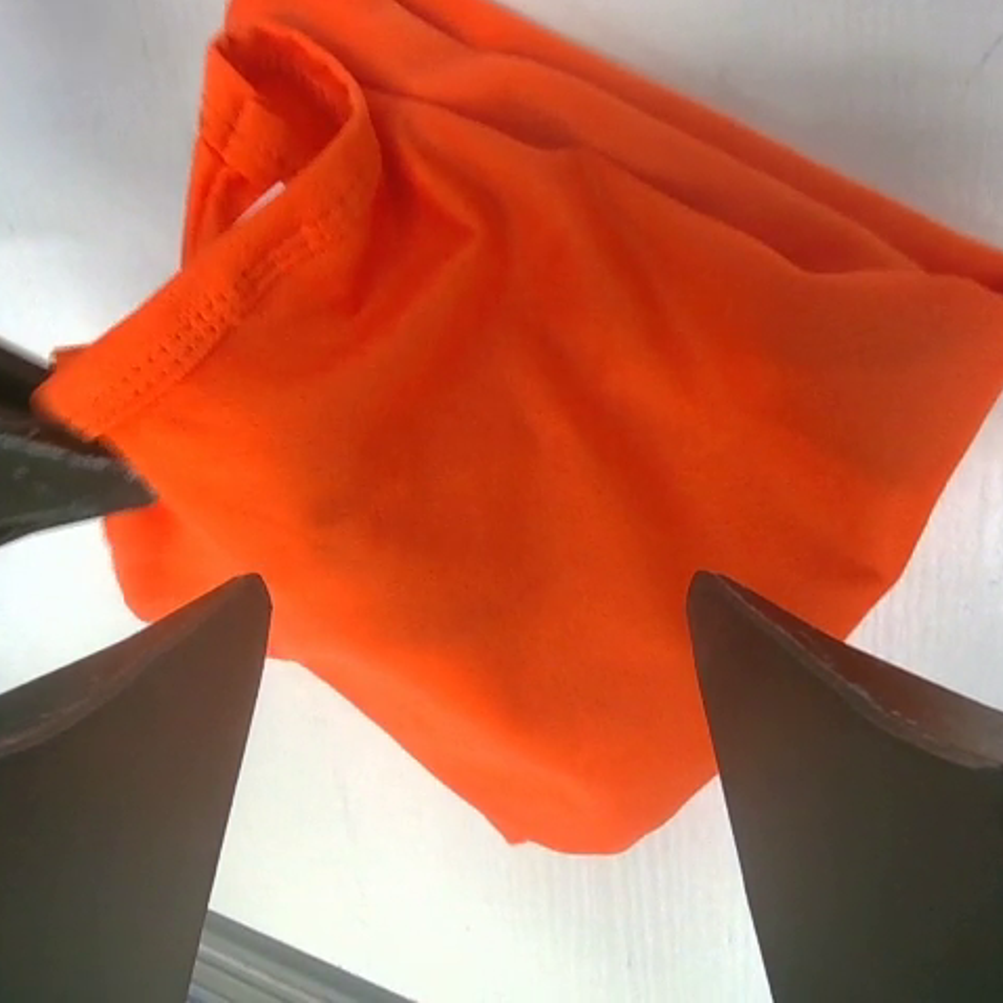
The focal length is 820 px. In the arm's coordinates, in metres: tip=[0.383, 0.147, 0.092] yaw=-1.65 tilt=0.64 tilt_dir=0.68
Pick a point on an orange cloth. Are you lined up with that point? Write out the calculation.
Orange cloth: pixel (582, 416)
Spot straight below the gripper: (575, 502)
Offset right in the image ≈ -0.002 m
Offset up in the image ≈ 0.019 m
Image right, in the arm's axes = (cos(yaw), sin(yaw)) = (cos(-1.65), sin(-1.65)) = (-0.079, -0.997)
Image up, in the arm's axes = (-sin(yaw), cos(yaw)) = (0.997, -0.079)
Move = offset right × image right + offset up × image up = -0.002 × (-0.079, -0.997) + 0.019 × (0.997, -0.079) = (0.019, 0.000) m
New position = tip + move = (0.383, 0.147) + (0.019, 0.000) = (0.402, 0.147) m
Distance to move = √(0.019² + 0.000²) = 0.019 m
Lined up (within 0.02 m)? 0.019 < 0.02, so yes
